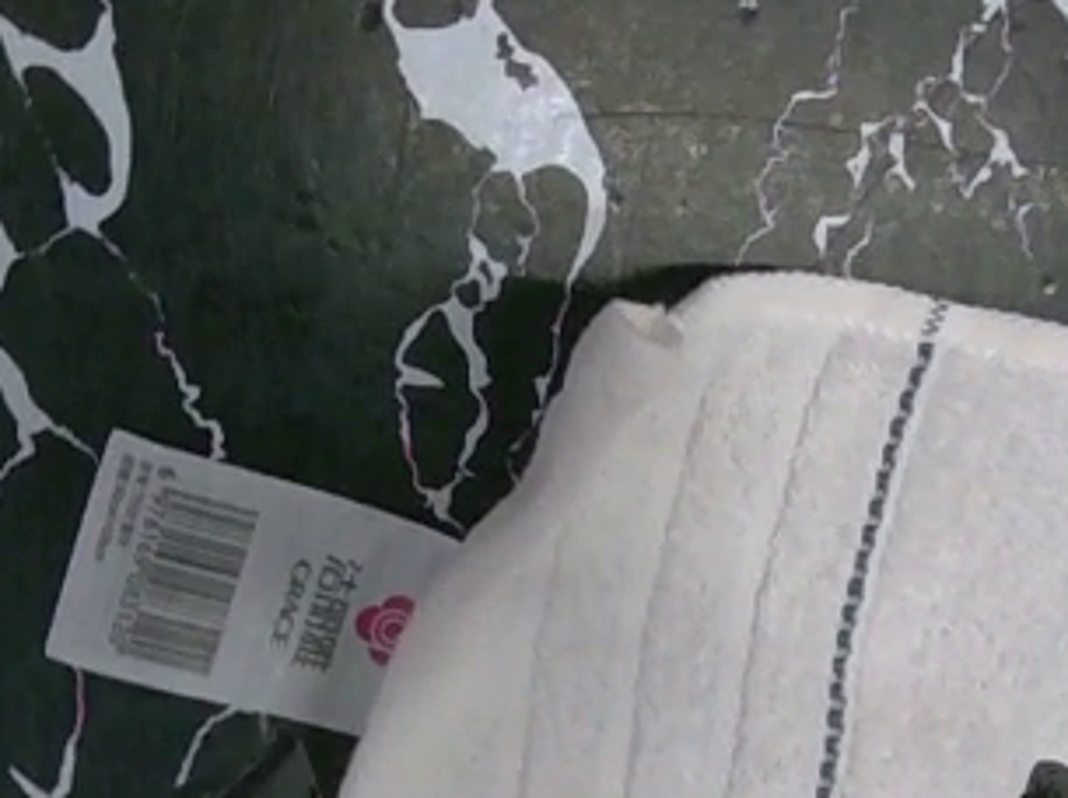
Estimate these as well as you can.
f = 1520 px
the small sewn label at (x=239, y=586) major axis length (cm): 4.1
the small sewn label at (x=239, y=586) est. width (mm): 29
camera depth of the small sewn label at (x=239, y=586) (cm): 18.7
